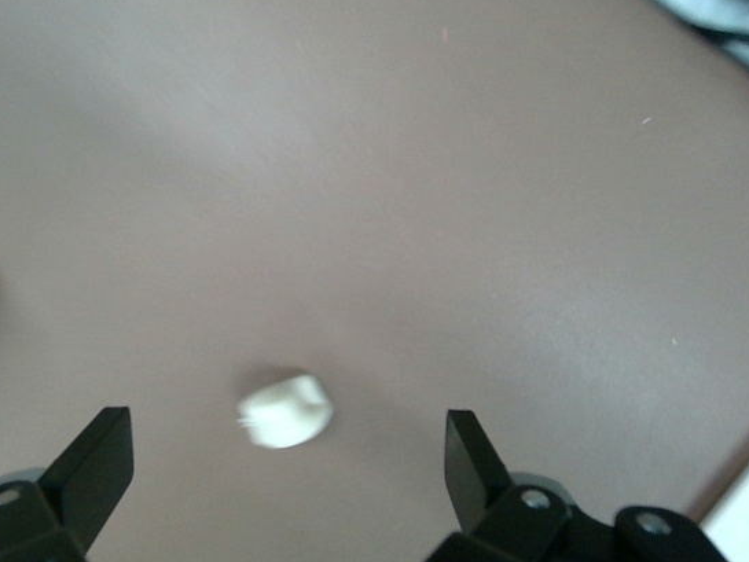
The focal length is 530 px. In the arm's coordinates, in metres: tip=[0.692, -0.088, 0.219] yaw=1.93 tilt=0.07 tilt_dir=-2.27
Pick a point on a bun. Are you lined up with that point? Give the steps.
Bun: at (286, 412)
Going straight down, the gripper lands at: (319, 317)
Error right in the picture ≈ -0.026 m
Error up in the picture ≈ -0.069 m
Picture right, in the arm's axes = (cos(yaw), sin(yaw)) = (cos(1.93), sin(1.93)) = (-0.352, 0.936)
Picture up, in the arm's axes = (-sin(yaw), cos(yaw)) = (-0.936, -0.352)
Move = error right · picture right + error up · picture up = -0.026 · (-0.352, 0.936) + (-0.069) · (-0.936, -0.352) = (0.074, 0.000) m
Goal = tip + move = (0.692, -0.088) + (0.074, 0.000) = (0.766, -0.088) m
Length of the move = √(0.074² + 0.000²) = 0.074 m
Lined up (within 0.02 m)? 0.074 ≥ 0.02, so no
